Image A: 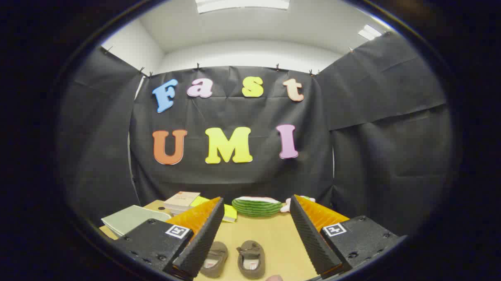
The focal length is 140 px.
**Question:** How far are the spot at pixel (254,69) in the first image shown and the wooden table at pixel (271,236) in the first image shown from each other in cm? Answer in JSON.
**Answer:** {"answer_cm": 154}

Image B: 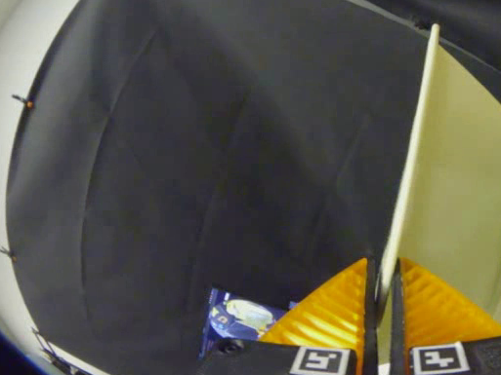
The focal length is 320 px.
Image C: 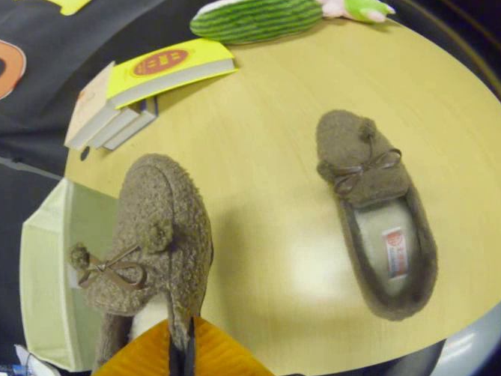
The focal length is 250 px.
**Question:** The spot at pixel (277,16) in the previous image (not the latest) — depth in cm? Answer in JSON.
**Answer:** {"answer_cm": 85}

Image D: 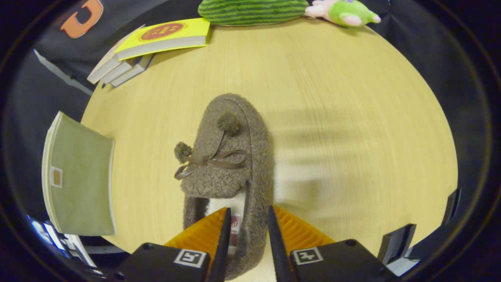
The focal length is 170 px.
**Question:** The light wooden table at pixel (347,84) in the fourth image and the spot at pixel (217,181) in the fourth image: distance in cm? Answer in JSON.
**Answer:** {"answer_cm": 26}

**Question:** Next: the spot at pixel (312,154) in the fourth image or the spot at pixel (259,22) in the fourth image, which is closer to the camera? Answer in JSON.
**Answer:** {"answer": "spot at pixel (312,154) in the fourth image"}

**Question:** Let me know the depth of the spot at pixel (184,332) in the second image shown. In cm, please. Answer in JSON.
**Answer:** {"answer_cm": 102}

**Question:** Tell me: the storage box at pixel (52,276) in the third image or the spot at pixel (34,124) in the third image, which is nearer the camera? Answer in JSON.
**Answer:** {"answer": "storage box at pixel (52,276) in the third image"}

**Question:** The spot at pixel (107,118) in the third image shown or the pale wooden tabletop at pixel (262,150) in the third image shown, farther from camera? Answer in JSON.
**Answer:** {"answer": "spot at pixel (107,118) in the third image shown"}

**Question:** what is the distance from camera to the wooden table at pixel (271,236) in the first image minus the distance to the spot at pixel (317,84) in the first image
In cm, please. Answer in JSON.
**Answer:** {"answer_cm": -80}

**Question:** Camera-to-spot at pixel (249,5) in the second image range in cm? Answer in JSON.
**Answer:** {"answer_cm": 86}

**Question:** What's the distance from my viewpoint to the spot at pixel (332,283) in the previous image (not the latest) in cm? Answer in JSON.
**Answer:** {"answer_cm": 25}

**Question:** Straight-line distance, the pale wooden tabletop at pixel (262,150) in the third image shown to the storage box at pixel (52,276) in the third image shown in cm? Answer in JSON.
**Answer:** {"answer_cm": 44}

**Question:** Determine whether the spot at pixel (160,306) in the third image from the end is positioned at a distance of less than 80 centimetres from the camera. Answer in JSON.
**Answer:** {"answer": false}

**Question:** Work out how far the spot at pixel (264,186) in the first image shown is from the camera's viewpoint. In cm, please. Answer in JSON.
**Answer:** {"answer_cm": 103}

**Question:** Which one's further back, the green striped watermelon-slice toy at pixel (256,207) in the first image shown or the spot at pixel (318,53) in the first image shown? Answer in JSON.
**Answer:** {"answer": "spot at pixel (318,53) in the first image shown"}

